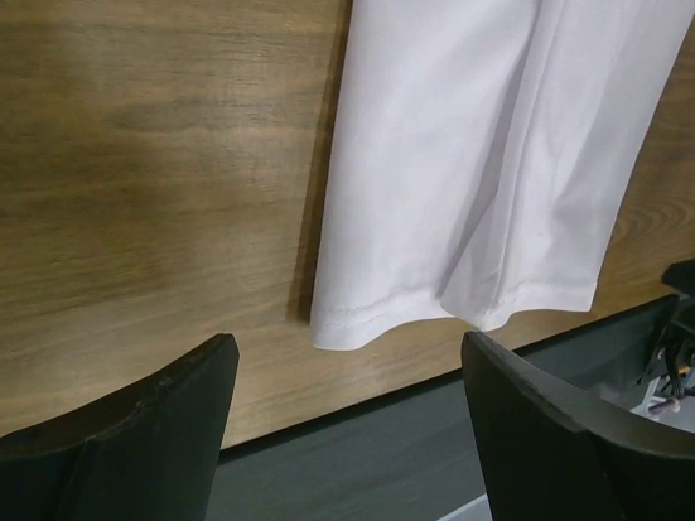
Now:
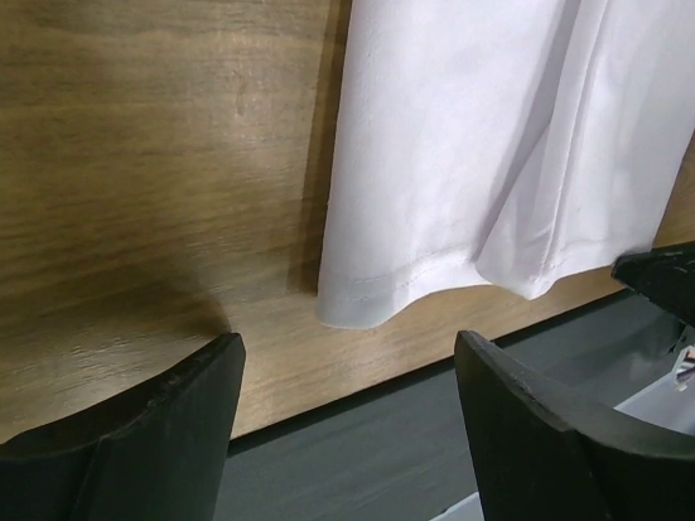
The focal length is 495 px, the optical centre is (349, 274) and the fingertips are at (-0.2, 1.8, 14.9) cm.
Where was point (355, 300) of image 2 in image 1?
[340, 327]
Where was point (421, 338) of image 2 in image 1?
[399, 363]
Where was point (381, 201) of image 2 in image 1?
[361, 248]
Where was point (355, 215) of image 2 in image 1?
[340, 259]
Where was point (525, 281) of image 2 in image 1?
[477, 314]
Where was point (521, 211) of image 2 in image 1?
[476, 256]
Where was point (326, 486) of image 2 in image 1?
[316, 493]
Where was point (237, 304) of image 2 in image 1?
[245, 329]
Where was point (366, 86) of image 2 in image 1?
[348, 162]
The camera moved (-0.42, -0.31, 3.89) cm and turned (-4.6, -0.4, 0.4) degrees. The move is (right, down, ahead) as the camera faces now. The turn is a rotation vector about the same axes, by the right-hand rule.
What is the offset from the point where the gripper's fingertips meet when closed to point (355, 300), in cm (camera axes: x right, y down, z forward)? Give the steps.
Same point in image 1: (340, 327)
Lens distortion: small
Without the rotation = (340, 327) rotated by (4.6, 0.4, -0.4) degrees = (344, 287)
Parallax in y = 287 - 300 = -13 px
Pixels from centre = 287 - 274 = 13 px
Depth = (focal length * move down - pixels from centre * move ahead) / parallax = (495 * (-0.31) - 13 * 3.89) / (-13) = (-153.45 - 50.57) / (-13) = -204.02 / (-13) = 15.7 cm
Right of the camera = (x - centre x) * depth / focal length = (355 - 349) * 15.7 / 495 = 0.2 cm
Down from the camera = (y - centre y) * depth / focal length = (300 - 274) * 15.7 / 495 = 0.8 cm
From the fingertips = (right, down, depth) - fingertips = (0.2, 0.8, 15.7) - (-0.2, 1.8, 14.9) = (0.4, -1.0, 0.8) cm
Would closing now pinch that exact spot? maybe
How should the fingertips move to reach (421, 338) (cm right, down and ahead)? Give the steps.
Same point in image 1: (399, 363)
Lens distortion: small
Without the rotation = (399, 363) rotated by (4.6, 0.4, -0.4) degrees = (402, 322)
Parallax in x = 402 - 421 = -19 px
Pixels from centre = 402 - 349 = 53 px
Depth = (focal length * move right - pixels from centre * move ahead) / parallax = (495 * (-0.42) - 53 * 3.89) / (-19) = (-207.9 - 206.17) / (-19) = -414.07 / (-19) = 21.8 cm
Right of the camera = (x - centre x) * depth / focal length = (421 - 349) * 21.8 / 495 = 3.2 cm
Down from the camera = (y - centre y) * depth / focal length = (338 - 274) * 21.8 / 495 = 2.8 cm
From the fingertips = (right, down, depth) - fingertips = (3.2, 2.8, 21.8) - (-0.2, 1.8, 14.9) = (3.4, 1.0, 6.9) cm
Would closing now pinch that exact spot? no
